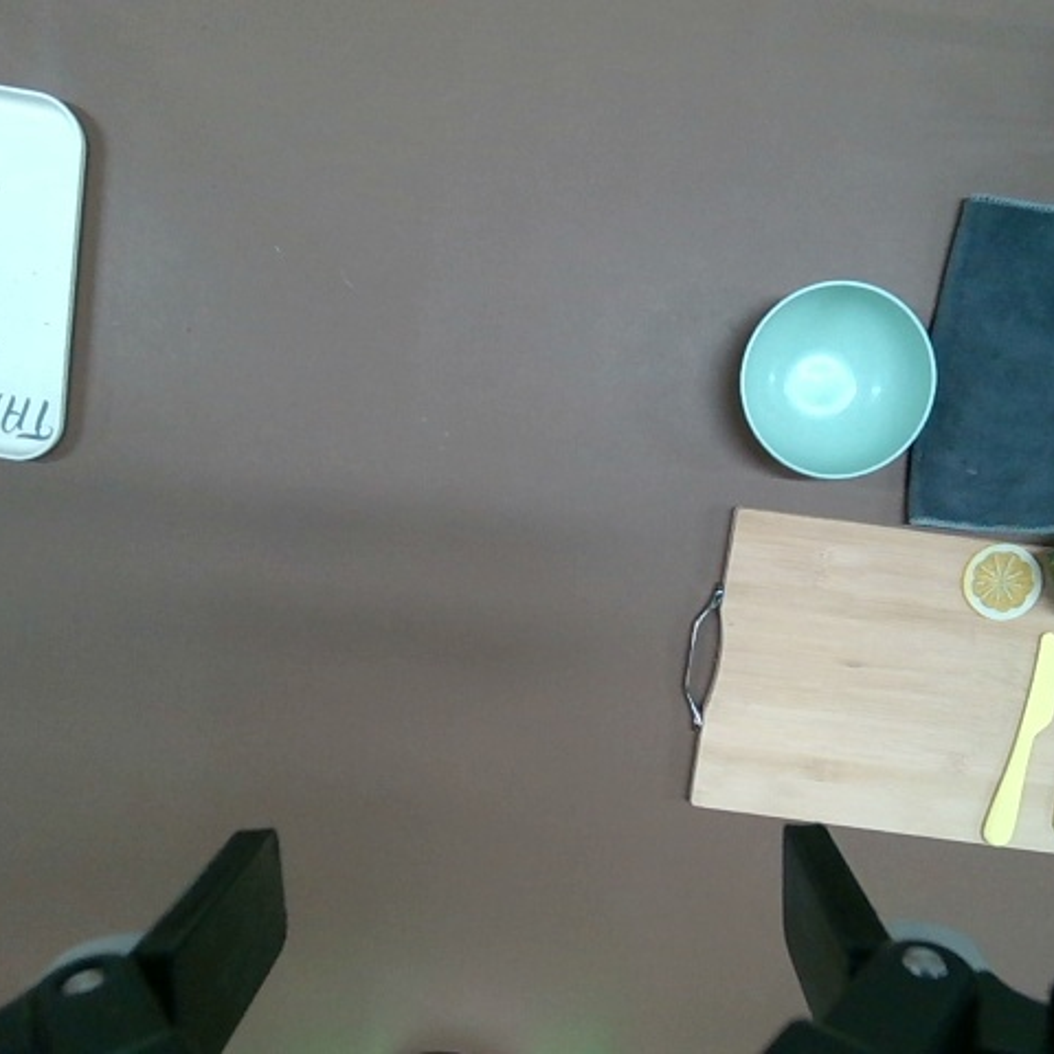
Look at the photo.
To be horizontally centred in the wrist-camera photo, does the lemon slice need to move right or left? left
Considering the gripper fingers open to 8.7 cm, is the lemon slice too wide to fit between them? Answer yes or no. no
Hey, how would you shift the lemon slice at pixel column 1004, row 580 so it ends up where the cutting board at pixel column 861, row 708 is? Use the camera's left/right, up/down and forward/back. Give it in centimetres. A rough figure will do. 10 to the left, then 10 down, then 2 forward
